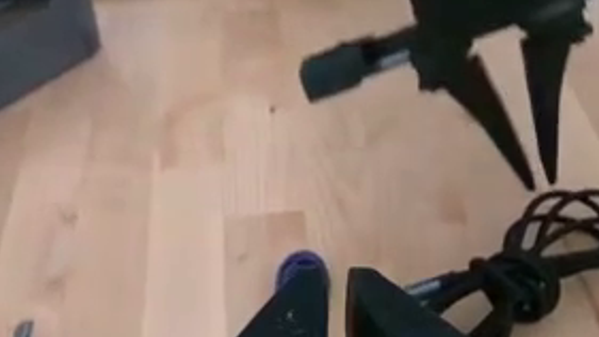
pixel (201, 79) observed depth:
50.9 cm
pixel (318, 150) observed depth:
44.8 cm
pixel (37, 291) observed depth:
39.3 cm
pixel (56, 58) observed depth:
51.6 cm
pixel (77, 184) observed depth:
44.9 cm
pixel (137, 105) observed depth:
49.5 cm
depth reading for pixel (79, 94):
51.1 cm
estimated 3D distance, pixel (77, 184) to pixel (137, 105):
7.8 cm
